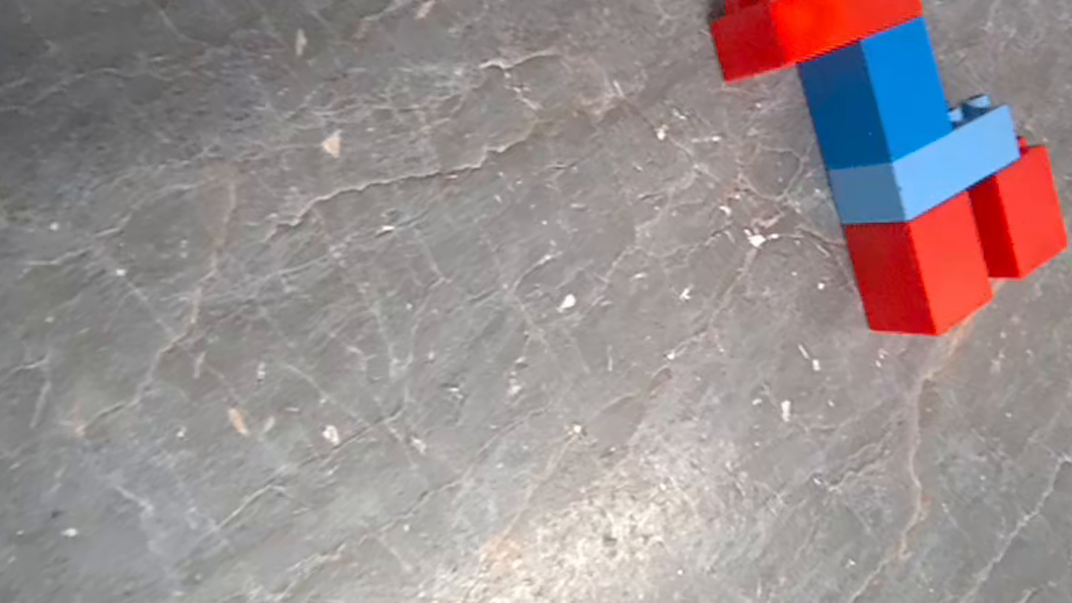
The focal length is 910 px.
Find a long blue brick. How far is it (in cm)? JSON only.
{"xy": [891, 192], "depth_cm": 29.9}
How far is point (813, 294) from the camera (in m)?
0.32
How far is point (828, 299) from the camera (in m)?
0.32
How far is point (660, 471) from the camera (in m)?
0.28
